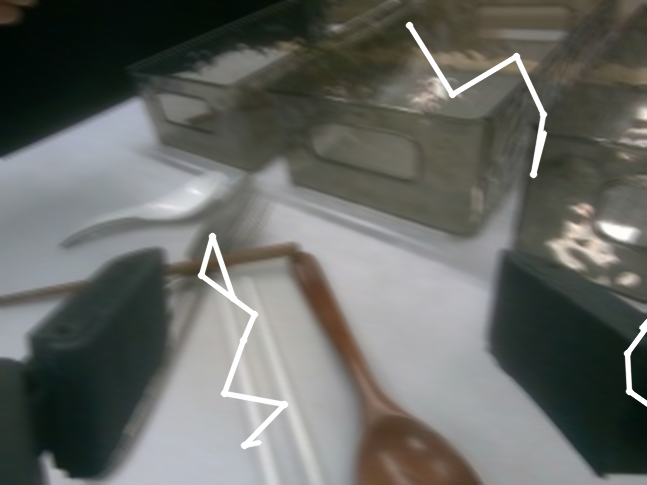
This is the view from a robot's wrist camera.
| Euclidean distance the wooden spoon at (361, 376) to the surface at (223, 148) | 24.5 cm. |
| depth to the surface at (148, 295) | 8.2 cm. |
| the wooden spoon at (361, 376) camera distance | 19.3 cm. |
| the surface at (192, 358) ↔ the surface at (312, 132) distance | 16.4 cm. |
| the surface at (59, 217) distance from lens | 35.3 cm. |
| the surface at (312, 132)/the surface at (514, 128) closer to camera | The surface at (514, 128). |
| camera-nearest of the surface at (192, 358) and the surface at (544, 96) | The surface at (192, 358). |
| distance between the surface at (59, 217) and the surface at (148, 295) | 33.2 cm. |
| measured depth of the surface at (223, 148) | 36.8 cm. |
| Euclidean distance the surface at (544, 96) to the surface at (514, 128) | 4.3 cm. |
